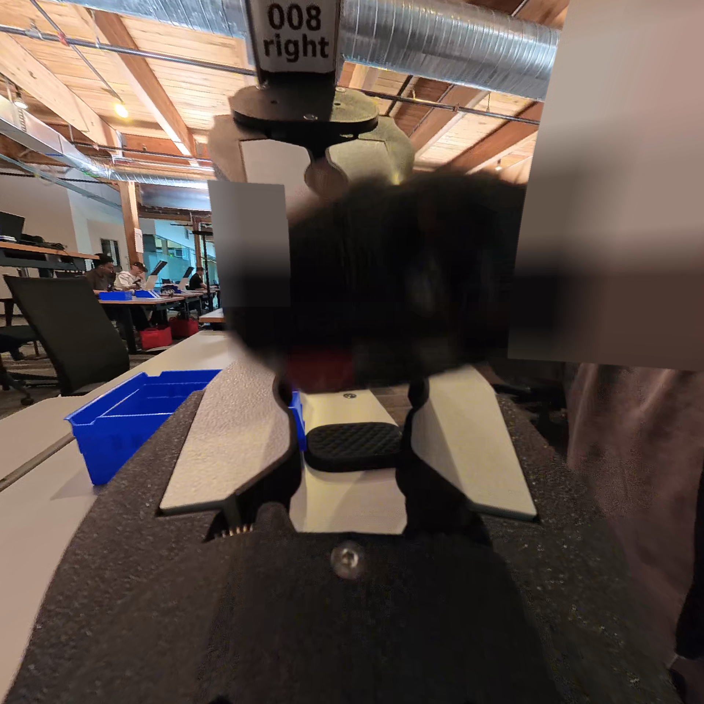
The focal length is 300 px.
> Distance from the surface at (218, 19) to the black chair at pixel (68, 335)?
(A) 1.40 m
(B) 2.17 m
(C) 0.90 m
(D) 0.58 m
(B) 2.17 m
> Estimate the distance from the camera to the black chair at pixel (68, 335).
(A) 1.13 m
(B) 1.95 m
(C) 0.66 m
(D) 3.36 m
(A) 1.13 m
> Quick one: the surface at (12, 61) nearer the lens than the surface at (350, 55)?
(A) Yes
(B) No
(B) No
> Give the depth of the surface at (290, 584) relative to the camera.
0.05 m
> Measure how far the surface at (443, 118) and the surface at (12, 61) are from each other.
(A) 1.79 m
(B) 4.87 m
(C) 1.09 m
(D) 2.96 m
(B) 4.87 m
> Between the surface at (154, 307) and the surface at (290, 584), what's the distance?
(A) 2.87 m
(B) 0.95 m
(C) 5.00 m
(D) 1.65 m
(C) 5.00 m
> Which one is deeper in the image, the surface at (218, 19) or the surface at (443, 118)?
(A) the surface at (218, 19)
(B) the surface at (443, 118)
(B) the surface at (443, 118)
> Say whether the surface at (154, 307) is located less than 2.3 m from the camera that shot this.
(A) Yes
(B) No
(B) No
